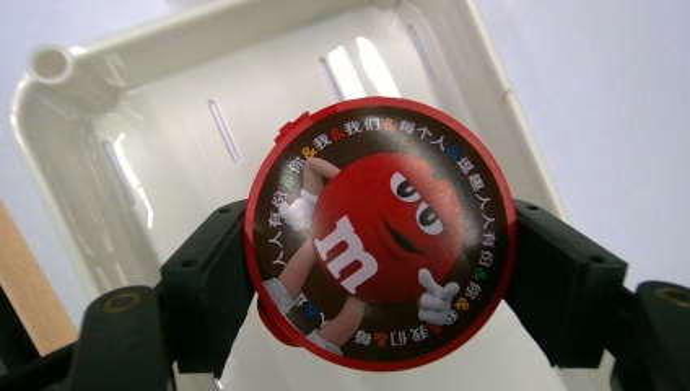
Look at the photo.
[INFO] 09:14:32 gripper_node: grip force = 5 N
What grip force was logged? The logged grip force was 5 N.
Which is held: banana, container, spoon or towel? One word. Container
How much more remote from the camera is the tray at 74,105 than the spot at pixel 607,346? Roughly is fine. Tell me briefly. The tray at 74,105 sits 93 mm further back.
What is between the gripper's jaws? It is a round red-rimmed container with a cartoon candy character on it.
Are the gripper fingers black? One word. Yes
